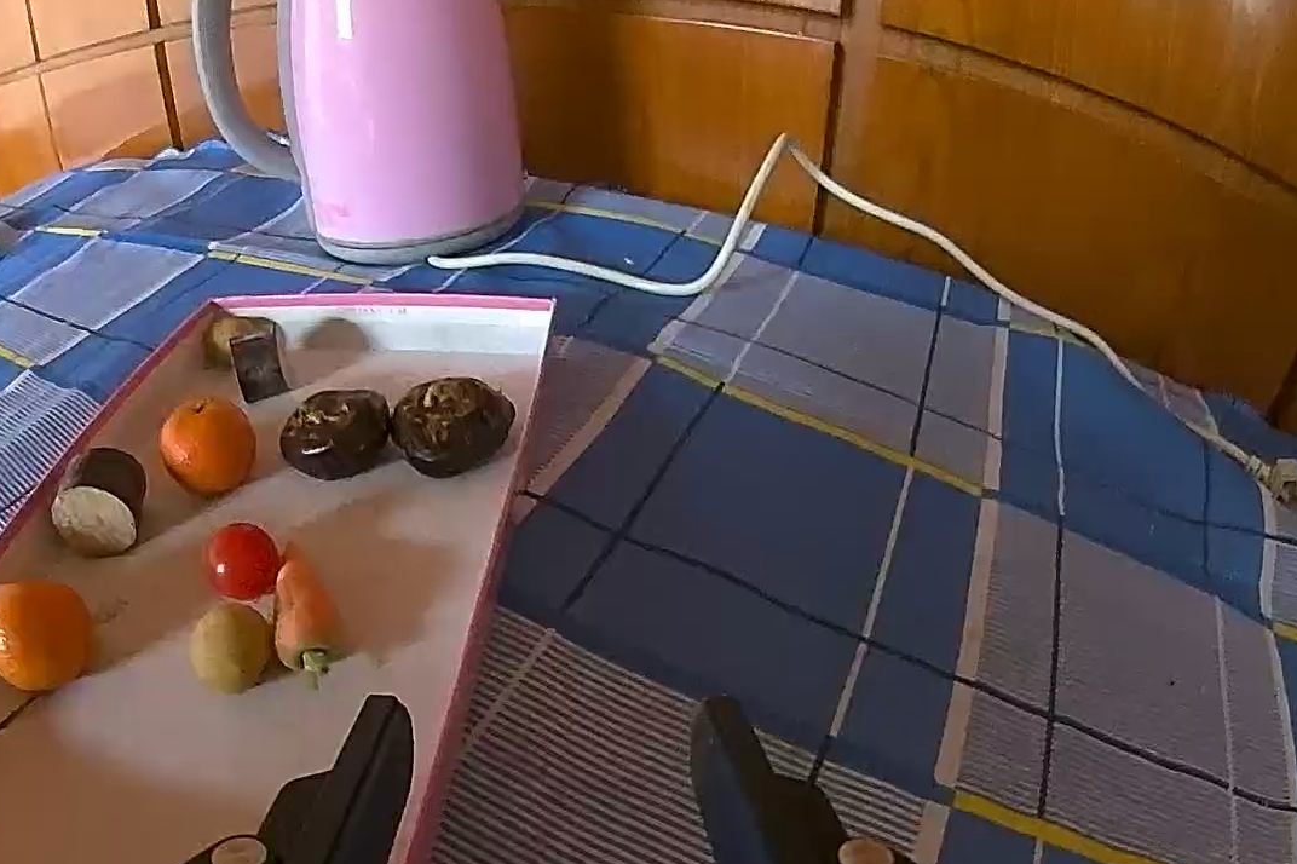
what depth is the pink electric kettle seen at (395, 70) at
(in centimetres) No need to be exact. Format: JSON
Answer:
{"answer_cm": 36}
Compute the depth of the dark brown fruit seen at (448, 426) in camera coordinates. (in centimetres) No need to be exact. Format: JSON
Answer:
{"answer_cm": 27}
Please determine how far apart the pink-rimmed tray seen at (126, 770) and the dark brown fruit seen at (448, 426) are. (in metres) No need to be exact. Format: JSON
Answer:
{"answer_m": 0.16}
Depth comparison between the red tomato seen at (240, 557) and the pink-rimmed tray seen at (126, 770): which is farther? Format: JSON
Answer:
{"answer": "red tomato"}
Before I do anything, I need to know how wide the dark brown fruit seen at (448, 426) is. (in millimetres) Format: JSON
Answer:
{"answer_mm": 42}
